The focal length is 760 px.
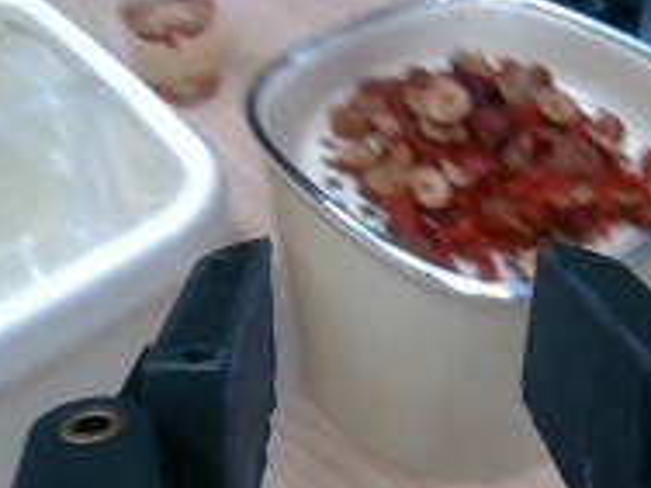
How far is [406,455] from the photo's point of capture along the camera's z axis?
28.6 cm

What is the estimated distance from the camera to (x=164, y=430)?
0.241 feet

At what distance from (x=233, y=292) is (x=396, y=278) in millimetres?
132

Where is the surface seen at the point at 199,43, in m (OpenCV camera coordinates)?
(-0.075, -0.120, 0.453)

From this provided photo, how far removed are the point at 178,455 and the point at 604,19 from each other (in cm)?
178.8

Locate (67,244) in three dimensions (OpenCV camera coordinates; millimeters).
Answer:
(-112, 0, 327)

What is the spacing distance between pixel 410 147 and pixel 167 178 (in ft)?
0.259

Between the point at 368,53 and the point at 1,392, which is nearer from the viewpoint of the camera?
the point at 1,392

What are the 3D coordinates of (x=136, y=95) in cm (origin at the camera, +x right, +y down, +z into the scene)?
(-5.7, -4.5, 23.1)

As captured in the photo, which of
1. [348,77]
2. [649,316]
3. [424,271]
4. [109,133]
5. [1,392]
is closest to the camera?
[649,316]

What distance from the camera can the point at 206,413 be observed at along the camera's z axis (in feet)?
0.240

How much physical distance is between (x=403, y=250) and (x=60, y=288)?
90 mm

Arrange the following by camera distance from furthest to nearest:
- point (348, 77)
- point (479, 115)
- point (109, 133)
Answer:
point (348, 77)
point (109, 133)
point (479, 115)

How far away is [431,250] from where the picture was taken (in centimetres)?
23.1

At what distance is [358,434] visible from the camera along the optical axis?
0.298 meters

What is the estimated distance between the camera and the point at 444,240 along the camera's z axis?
23.1 cm

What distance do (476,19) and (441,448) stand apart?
0.551 ft

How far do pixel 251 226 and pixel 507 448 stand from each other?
7.26 inches

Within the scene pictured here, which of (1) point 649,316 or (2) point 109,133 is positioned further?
(2) point 109,133

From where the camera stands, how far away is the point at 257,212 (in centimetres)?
40.5

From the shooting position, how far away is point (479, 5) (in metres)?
0.302

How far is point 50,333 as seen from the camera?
6.88 inches

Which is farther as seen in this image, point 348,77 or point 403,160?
point 348,77
